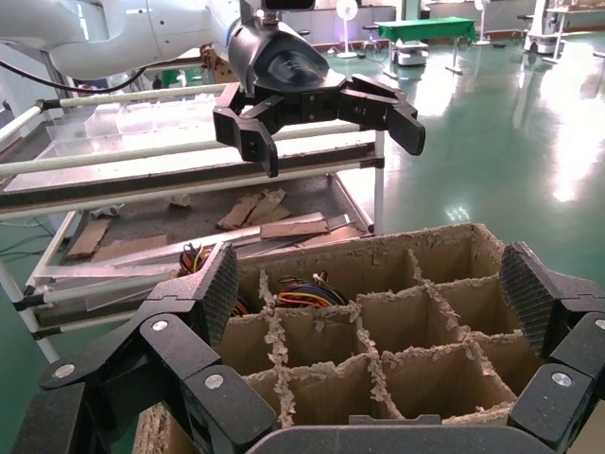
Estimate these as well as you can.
Input: What is the distance between the surface at (454, 326) and the metal rack at (173, 189), measured point to point? Report lengths in metres.
Output: ~0.90 metres
